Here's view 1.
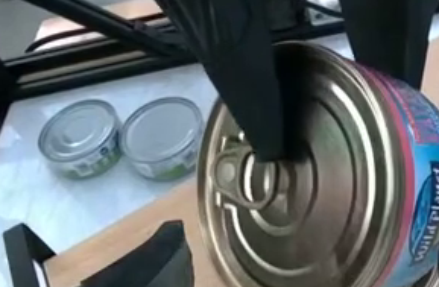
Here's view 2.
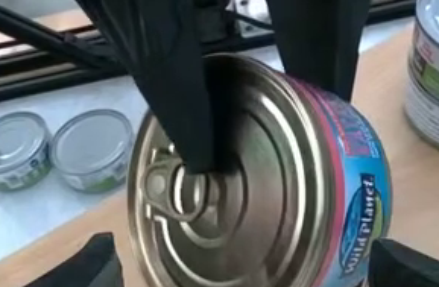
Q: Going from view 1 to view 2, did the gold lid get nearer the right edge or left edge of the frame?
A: left edge
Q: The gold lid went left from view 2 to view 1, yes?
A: no
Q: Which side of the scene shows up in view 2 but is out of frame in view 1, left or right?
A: right
